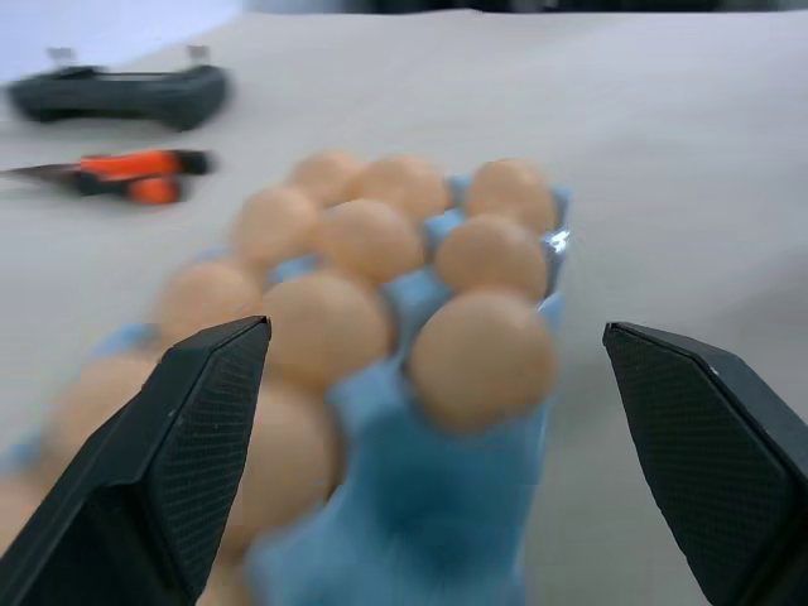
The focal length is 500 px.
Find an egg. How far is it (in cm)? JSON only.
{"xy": [489, 251], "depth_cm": 17.5}
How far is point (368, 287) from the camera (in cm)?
17.0
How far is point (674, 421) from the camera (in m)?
0.077
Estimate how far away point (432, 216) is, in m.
0.220
